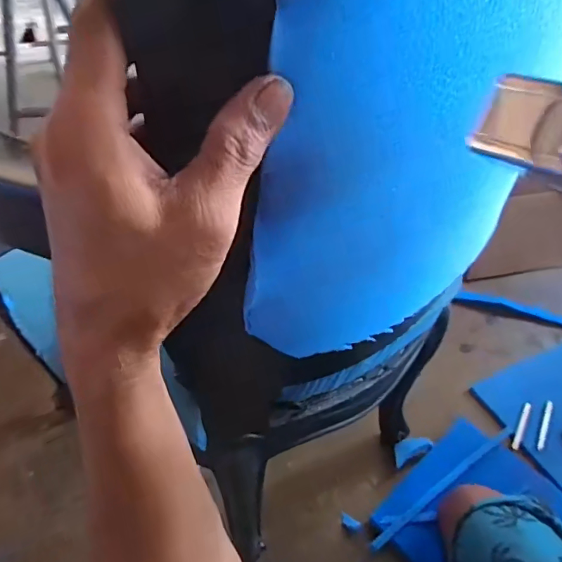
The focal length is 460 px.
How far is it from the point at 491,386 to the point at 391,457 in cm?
29.7

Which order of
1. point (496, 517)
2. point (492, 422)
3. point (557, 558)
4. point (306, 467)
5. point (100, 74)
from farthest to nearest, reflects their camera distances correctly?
point (492, 422), point (306, 467), point (496, 517), point (557, 558), point (100, 74)

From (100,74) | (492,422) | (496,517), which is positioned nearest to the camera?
(100,74)

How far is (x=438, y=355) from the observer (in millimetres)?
1076

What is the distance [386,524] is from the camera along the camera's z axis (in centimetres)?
75.2

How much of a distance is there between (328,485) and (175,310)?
74.6cm

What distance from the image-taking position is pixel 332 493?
0.815 meters

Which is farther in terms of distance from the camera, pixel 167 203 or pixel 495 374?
pixel 495 374

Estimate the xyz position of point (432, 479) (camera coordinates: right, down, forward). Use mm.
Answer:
(276, 364, 826)

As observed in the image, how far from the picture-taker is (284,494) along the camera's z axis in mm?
802

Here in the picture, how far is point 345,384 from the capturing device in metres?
0.479

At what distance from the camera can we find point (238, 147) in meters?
0.171

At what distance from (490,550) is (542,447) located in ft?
1.169

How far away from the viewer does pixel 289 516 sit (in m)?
0.783

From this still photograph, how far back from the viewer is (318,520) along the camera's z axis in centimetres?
78.8

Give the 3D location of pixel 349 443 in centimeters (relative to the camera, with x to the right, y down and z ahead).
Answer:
(12.9, 30.9, 86.0)

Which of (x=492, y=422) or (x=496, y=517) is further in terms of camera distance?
(x=492, y=422)

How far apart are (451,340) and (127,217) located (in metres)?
1.056

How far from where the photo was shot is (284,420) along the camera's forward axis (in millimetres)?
459

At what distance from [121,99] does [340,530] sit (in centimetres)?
80.8

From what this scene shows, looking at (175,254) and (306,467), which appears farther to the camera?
(306,467)

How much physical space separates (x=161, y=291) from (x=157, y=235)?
0.022 meters

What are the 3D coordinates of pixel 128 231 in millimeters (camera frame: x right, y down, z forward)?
(-54, -17, 164)
